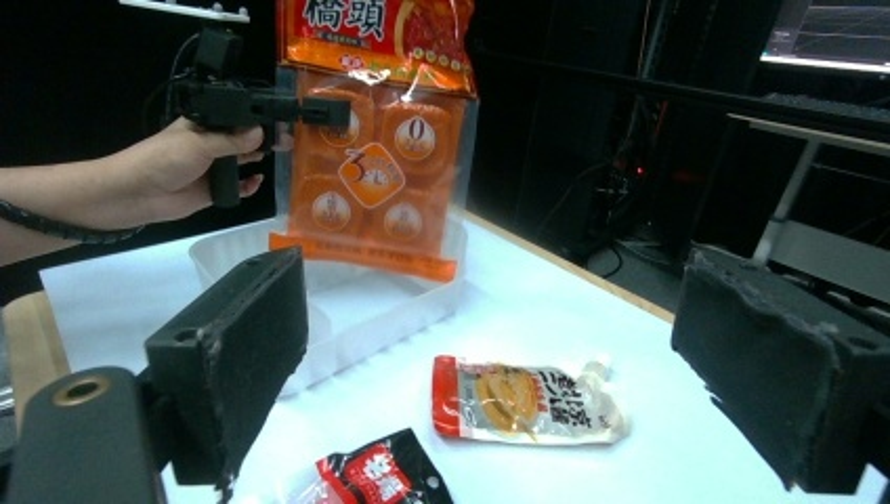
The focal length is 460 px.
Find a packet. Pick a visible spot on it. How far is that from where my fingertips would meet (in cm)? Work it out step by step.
Where the fingertips would meet: at (480, 277), depth ≈ 11.2 cm
Packet: at (504, 404), depth ≈ 36.1 cm
Ahead = object depth − fingertip depth = 36.1 − 11.2 = 24.9 cm
Right of the fingertips ≈ 3.9 cm
Down from the fingertips ≈ 11.5 cm
Straight-line distance = √(ahead² + right² + down²) = √(24.9² + 3.9² + 11.5²) = 27.7 cm
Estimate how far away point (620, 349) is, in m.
0.462
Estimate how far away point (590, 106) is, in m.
1.550
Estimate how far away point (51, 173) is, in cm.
34.2
